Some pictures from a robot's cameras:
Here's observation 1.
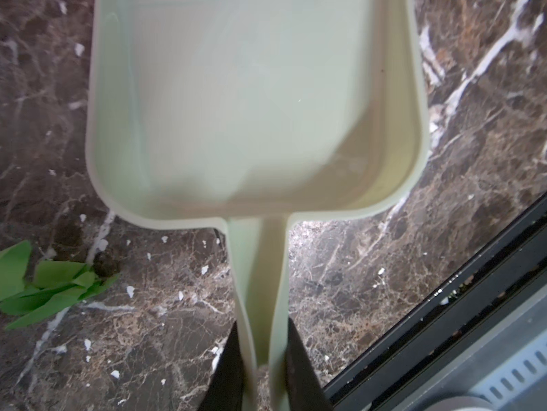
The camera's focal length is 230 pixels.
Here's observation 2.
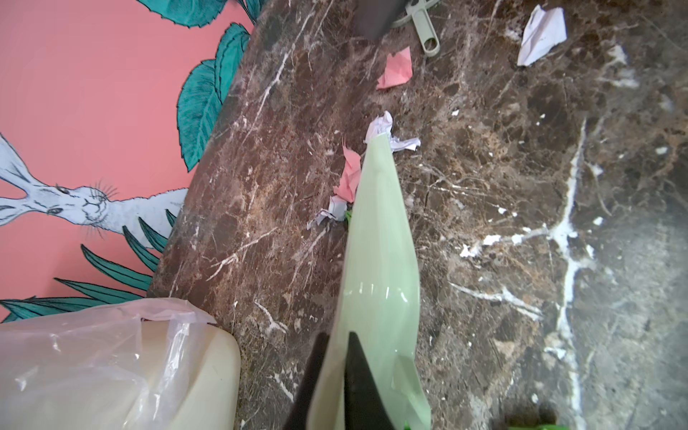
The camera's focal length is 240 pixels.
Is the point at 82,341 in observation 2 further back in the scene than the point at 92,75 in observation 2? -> no
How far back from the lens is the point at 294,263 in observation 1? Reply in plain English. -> Roughly 16.7 cm.
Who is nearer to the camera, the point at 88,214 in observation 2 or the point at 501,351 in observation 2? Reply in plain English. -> The point at 501,351 in observation 2 is the nearer one.
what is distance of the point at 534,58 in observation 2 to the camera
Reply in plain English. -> Close to 24.5 cm.
